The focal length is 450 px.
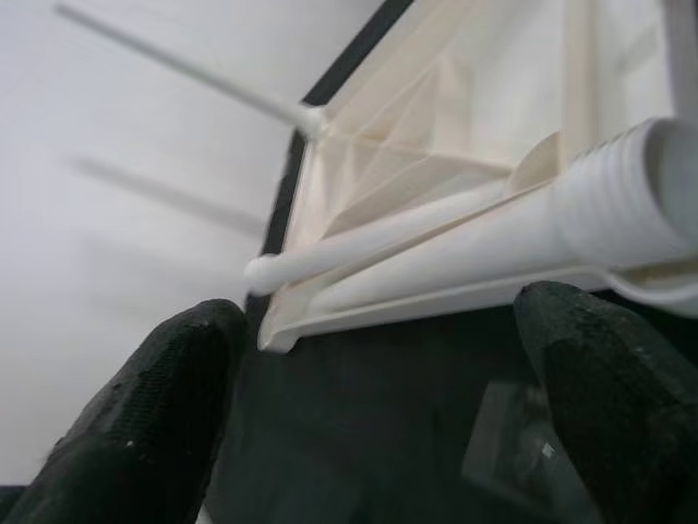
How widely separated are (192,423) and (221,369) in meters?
0.013

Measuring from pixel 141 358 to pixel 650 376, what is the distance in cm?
7.7

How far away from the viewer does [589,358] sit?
2.79 inches

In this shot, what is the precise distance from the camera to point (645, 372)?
6.3 centimetres

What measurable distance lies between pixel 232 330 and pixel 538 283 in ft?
0.219

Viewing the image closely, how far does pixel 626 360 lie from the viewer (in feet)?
0.216

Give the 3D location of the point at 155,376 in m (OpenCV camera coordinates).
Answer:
(-0.031, 0.017, 0.068)

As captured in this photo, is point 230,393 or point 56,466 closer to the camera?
point 56,466

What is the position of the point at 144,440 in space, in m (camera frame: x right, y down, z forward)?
(-0.029, 0.024, 0.060)

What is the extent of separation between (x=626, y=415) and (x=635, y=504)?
0.012m

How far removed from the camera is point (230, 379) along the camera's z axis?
0.089m

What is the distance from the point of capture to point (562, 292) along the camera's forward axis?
0.283ft

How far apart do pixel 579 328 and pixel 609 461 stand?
0.021 meters

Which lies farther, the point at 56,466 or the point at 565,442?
the point at 565,442

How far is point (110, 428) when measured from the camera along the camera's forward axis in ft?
0.198

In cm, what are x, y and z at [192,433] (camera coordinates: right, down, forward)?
(-2.6, 2.7, 7.1)

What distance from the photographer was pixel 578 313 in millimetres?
77

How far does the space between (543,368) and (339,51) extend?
95.6 centimetres

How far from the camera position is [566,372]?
78 millimetres

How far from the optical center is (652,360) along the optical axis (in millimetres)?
64
